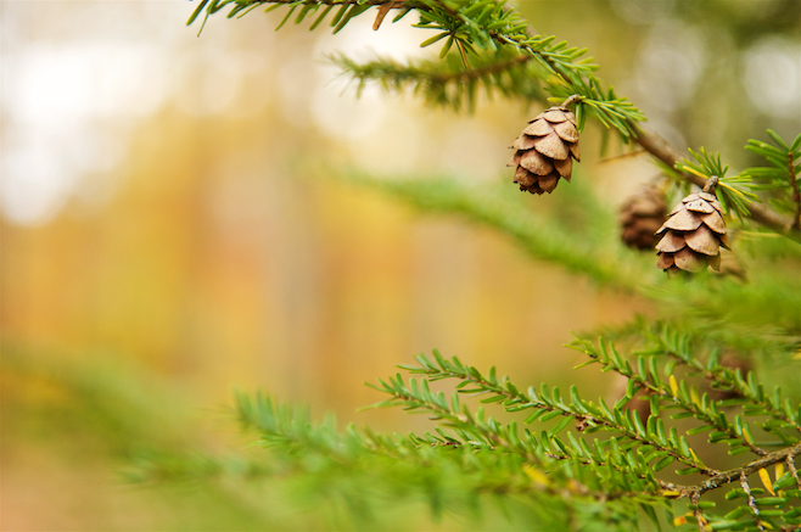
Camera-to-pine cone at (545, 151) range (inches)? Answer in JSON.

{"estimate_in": 5.0}

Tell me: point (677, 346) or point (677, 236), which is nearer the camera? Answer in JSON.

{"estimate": "point (677, 236)"}

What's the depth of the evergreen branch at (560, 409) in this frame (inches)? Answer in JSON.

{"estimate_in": 5.3}

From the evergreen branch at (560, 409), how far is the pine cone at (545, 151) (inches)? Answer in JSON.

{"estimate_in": 2.4}

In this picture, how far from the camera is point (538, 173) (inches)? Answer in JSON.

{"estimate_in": 5.1}

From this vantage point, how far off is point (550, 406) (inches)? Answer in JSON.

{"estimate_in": 5.3}

